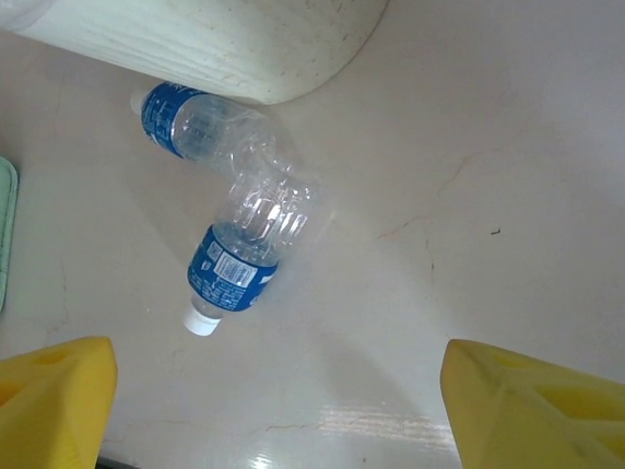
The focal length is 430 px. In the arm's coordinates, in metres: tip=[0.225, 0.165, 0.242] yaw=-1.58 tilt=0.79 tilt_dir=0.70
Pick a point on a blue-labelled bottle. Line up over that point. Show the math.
Blue-labelled bottle: pixel (267, 209)
Spot straight below the gripper: (469, 287)
Gap right in the picture: about -0.150 m
Gap up in the picture: about 0.058 m
Picture right, in the arm's axes = (cos(yaw), sin(yaw)) = (cos(-1.58), sin(-1.58)) = (-0.009, -1.000)
Picture up, in the arm's axes = (-sin(yaw), cos(yaw)) = (1.000, -0.009)
Move = gap right * picture right + gap up * picture up = -0.150 * (-0.009, -1.000) + 0.058 * (1.000, -0.009) = (0.059, 0.149) m
Goal = tip + move = (0.225, 0.165) + (0.059, 0.149) = (0.284, 0.314) m
Distance to move = sqrt(0.059^2 + 0.149^2) = 0.160 m
Lined up before the move (within 0.02 m)? 0.160 >= 0.02, so no
